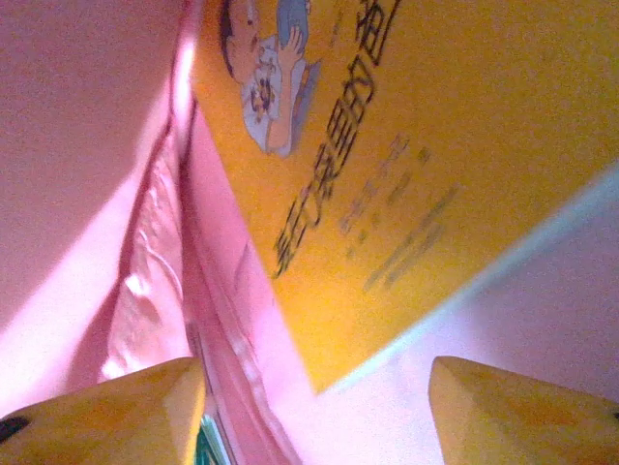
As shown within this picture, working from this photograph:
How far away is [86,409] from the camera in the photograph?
0.07m

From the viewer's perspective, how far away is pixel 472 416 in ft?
0.23

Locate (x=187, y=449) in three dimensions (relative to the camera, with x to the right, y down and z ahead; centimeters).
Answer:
(-2.7, 4.7, 8.3)

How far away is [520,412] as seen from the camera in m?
0.07

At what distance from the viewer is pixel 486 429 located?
6.5 centimetres

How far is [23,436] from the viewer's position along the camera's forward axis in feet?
0.19

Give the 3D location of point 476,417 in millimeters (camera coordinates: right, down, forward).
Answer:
(30, 33, 68)

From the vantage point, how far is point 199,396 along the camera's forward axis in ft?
0.30

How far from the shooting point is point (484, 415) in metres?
0.07

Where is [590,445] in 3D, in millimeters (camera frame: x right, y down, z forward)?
(43, 32, 58)

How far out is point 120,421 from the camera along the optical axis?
0.210ft

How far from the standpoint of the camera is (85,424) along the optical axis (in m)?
0.06

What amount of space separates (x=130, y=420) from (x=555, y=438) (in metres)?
0.07
